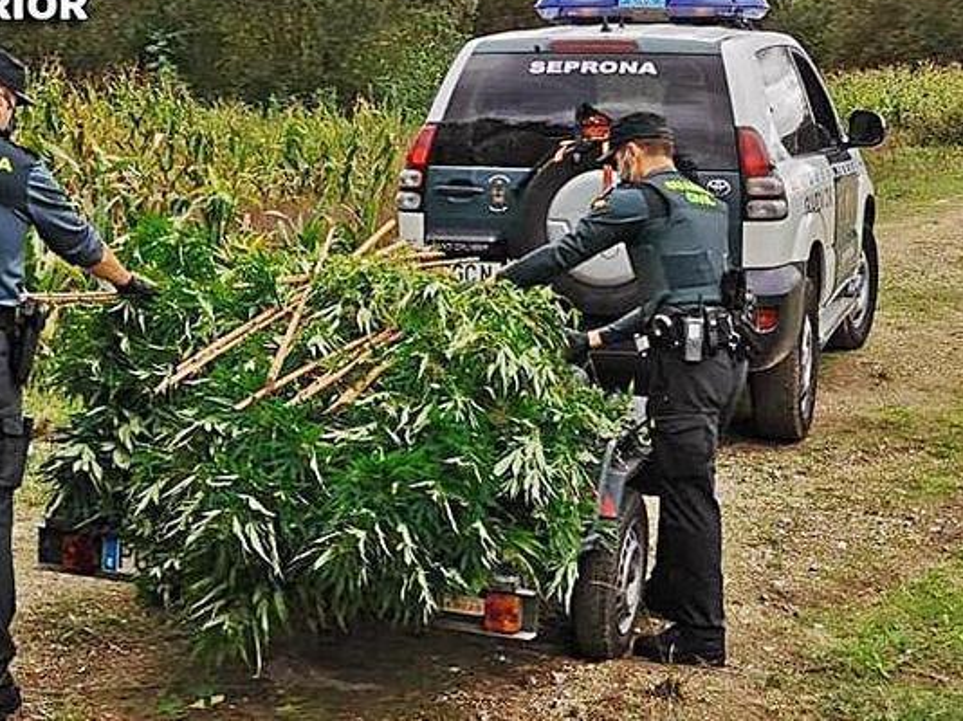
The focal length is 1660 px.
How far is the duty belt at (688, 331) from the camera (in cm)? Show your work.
Endpoints: (644, 335), (743, 327)
Physical size ~ 30.9 cm
Size in pixels = sqrt((743 - 644)**2 + (335 - 327)**2) = 99 px
Depth = focal length * physical size / size in pixels = 1660 * 30.9 / 99 = 518.1 cm
